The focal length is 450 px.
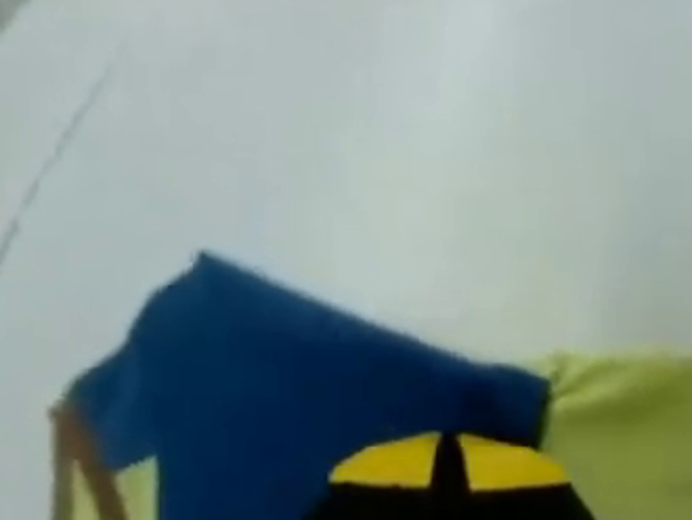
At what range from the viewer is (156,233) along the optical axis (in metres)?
0.22

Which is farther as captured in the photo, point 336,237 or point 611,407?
point 336,237

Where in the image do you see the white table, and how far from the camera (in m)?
(449, 74), 0.214 m

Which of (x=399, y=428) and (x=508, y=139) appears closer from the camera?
(x=399, y=428)

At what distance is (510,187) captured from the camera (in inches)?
7.00

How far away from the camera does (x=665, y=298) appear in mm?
140

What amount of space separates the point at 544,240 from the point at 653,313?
0.05 metres

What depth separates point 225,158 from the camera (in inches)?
8.95

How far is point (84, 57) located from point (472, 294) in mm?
418

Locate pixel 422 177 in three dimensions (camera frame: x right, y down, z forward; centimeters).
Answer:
(3.3, -3.6, 19.1)

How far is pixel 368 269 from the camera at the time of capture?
179 millimetres

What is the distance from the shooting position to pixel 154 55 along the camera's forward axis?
11.96 inches

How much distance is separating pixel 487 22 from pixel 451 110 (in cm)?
7.8

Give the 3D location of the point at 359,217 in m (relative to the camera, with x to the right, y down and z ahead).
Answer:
(0.006, -0.018, 0.190)

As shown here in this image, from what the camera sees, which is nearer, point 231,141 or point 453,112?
point 453,112

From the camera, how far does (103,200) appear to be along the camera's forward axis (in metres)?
0.24

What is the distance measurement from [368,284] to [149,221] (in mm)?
128

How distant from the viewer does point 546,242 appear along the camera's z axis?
0.536ft
